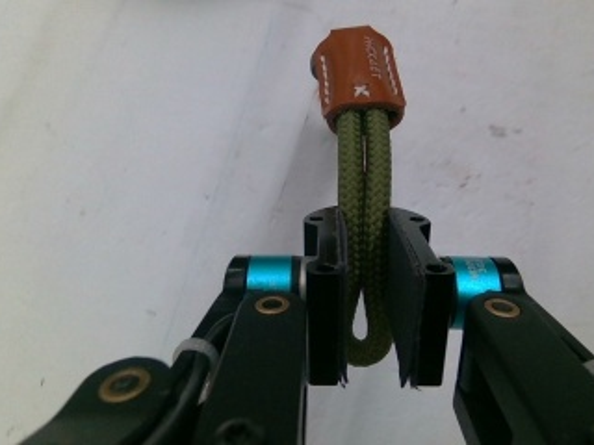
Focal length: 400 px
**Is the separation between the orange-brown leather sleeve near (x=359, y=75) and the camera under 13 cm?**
yep

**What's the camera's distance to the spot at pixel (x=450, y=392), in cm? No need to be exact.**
17 cm

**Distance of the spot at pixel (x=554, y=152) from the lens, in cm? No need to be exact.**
19 cm

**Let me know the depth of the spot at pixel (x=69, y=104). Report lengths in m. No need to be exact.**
0.25 m

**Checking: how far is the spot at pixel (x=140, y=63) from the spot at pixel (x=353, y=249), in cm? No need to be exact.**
21 cm

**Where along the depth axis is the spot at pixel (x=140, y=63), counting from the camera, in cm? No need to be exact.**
24 cm

